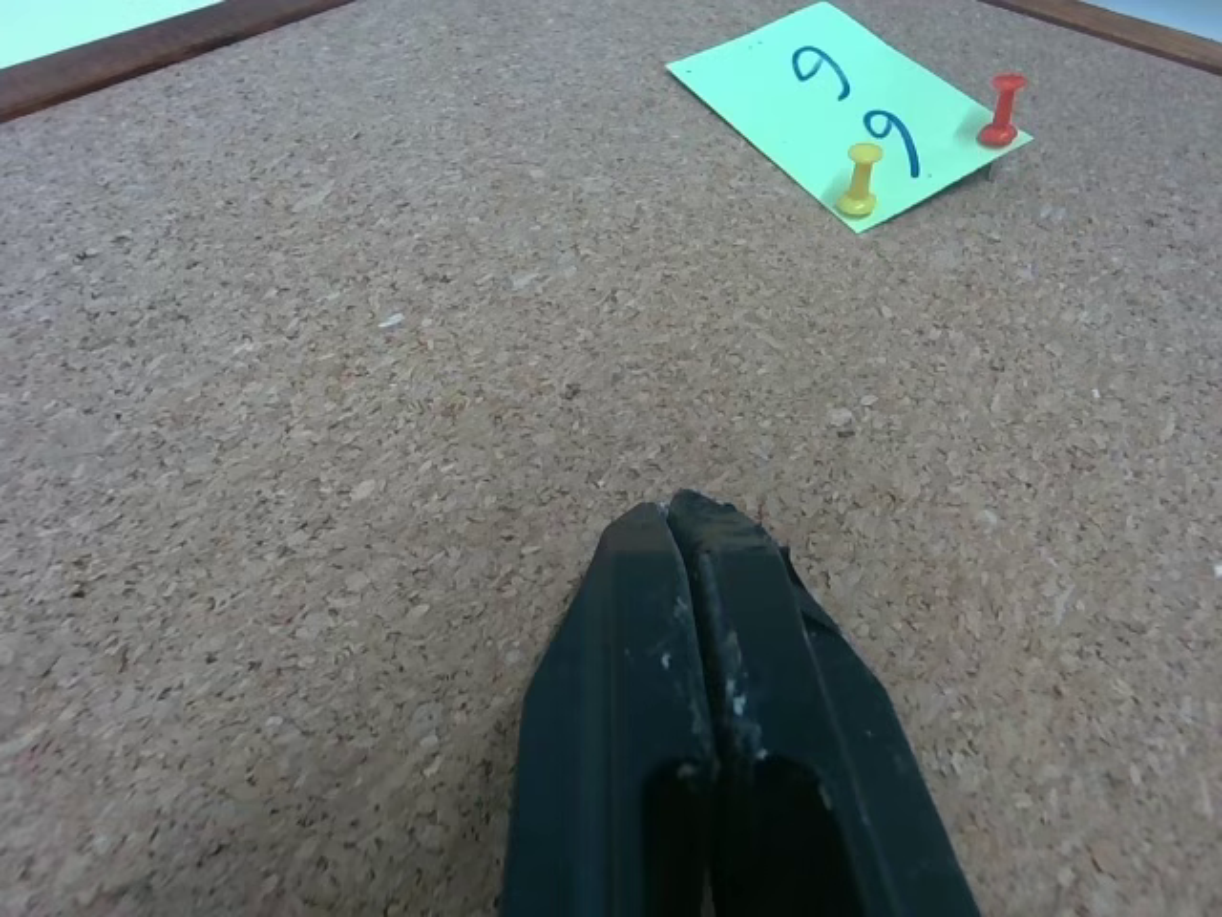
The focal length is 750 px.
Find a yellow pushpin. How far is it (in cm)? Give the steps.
Pixel: (860, 182)
Edge pixels: (853, 214), (869, 143)
Apparent span = sqrt((869 - 853)**2 + (214 - 143)**2) = 73 px
Actual span ~ 1.4 cm
Depth = focal length * actual span / apparent span = 750 * 1.4 / 73 = 14.4 cm
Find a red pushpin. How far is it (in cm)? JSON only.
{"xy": [1003, 113], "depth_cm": 16.5}
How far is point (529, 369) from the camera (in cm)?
12.4
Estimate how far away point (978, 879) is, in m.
0.081
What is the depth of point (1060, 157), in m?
0.180
